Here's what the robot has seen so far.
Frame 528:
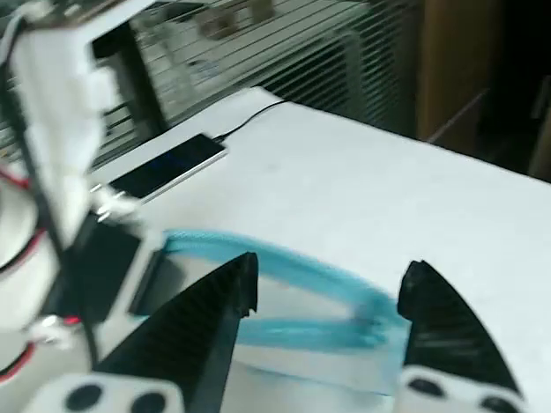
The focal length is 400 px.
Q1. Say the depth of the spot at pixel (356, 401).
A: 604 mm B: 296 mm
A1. B

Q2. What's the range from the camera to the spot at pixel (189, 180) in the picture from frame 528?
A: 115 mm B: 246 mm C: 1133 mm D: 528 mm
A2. D

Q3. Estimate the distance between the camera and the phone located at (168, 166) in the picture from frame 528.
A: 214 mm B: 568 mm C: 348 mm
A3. B

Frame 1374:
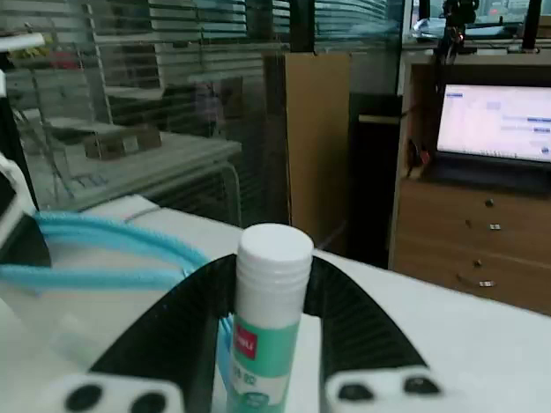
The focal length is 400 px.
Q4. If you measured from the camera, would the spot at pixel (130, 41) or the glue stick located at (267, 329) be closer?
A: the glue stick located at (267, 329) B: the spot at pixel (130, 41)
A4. A

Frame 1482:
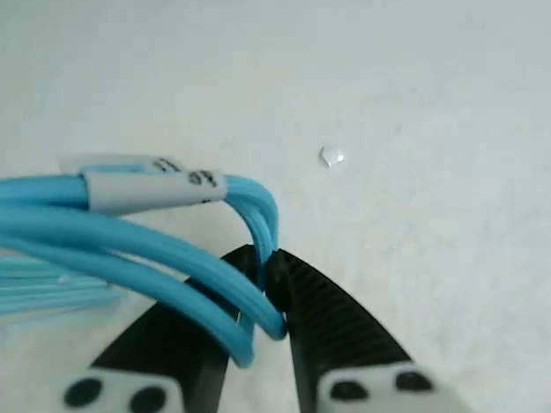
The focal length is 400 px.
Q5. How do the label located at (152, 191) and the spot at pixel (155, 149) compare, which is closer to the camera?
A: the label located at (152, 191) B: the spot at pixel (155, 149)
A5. A

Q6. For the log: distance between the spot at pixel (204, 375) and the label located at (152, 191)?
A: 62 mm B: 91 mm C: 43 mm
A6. C

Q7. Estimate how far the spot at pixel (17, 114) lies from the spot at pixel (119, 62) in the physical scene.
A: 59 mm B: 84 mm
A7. B

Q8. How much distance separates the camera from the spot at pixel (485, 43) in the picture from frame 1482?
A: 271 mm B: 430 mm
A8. A

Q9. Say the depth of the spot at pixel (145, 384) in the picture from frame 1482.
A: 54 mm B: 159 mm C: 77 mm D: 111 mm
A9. C

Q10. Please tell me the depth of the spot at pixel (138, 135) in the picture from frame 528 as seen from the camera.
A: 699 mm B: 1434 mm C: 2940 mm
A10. A

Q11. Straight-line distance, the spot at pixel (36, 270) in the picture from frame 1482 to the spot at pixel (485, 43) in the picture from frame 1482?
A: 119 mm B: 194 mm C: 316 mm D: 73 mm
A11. C

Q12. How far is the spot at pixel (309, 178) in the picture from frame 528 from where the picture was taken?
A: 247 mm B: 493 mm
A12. B

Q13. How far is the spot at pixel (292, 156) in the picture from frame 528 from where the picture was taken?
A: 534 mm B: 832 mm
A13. A

